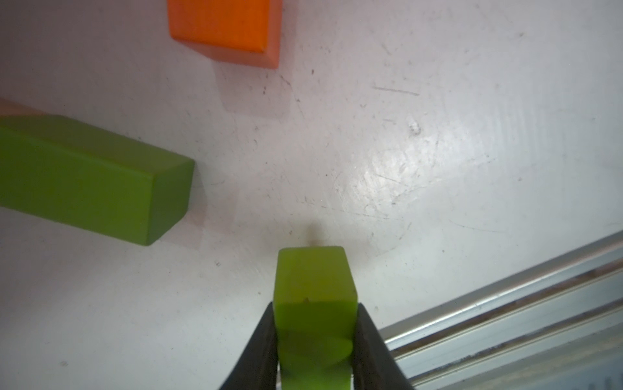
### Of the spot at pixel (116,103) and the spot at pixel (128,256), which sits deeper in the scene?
the spot at pixel (128,256)

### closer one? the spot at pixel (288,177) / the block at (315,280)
the block at (315,280)

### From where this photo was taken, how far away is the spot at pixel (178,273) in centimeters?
12.5 centimeters

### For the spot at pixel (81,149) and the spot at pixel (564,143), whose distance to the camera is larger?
the spot at pixel (564,143)

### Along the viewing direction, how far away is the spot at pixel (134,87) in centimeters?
9.4 centimeters

